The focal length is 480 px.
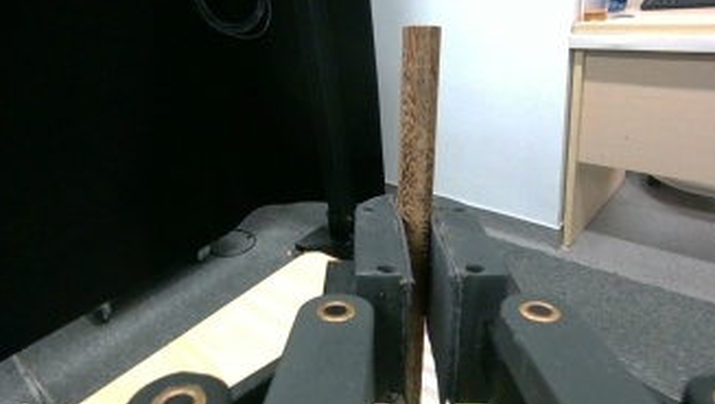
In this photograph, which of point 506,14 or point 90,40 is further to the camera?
point 506,14

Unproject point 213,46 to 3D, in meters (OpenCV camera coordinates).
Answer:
(-0.446, -0.480, 1.482)

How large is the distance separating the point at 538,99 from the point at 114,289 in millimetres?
1446

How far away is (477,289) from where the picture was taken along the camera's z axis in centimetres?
7.8

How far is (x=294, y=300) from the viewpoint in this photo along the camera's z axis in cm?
62.1

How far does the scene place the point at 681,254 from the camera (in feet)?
4.816

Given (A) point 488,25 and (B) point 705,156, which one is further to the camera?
(A) point 488,25

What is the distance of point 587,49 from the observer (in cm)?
128.6

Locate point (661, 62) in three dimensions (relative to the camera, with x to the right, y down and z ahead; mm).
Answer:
(772, -356, 1180)

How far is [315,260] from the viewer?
69.5cm

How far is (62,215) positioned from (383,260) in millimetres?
1478

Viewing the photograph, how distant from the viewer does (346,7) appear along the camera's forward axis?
56.93 inches

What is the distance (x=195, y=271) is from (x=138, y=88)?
70.9 cm

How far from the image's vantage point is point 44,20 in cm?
114.0

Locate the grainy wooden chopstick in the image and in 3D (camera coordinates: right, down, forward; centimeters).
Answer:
(416, 129), at (1.1, -1.4, 9.0)

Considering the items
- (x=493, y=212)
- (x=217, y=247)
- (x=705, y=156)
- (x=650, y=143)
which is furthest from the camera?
(x=217, y=247)

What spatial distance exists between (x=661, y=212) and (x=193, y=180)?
65.18 inches

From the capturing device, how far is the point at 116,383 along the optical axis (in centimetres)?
53.6
